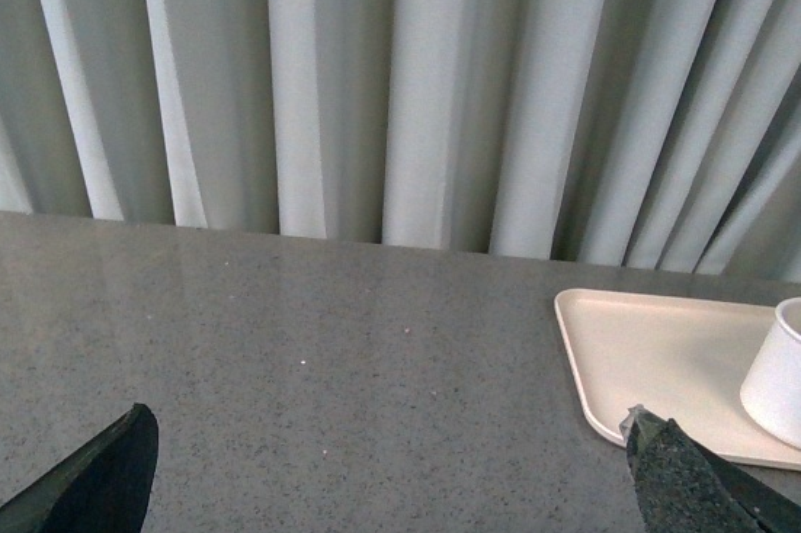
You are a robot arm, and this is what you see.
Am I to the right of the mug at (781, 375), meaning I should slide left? nope
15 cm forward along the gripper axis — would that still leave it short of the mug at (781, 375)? yep
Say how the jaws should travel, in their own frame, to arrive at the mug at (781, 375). right 30.8 cm, down 17.7 cm, forward 24.9 cm
